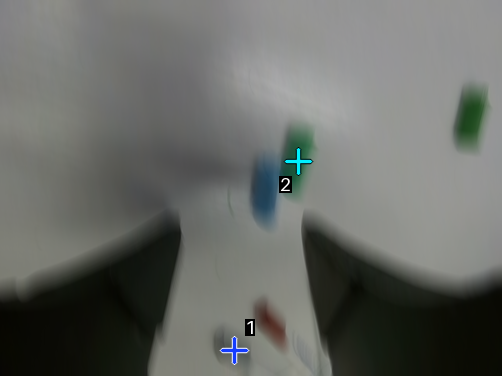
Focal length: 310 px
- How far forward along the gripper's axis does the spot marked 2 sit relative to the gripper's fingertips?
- ~3.0cm
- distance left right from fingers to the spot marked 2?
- Right 2.9cm
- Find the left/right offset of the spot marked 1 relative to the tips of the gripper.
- Left 0.7cm
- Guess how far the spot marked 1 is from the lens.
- ~20.9cm
